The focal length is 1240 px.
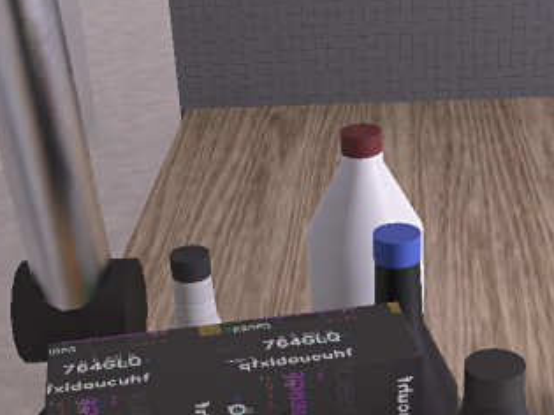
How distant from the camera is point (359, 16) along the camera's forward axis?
1.834 metres

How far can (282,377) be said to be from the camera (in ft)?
2.124

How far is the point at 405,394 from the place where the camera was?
662mm

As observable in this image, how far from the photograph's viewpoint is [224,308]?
1.326m
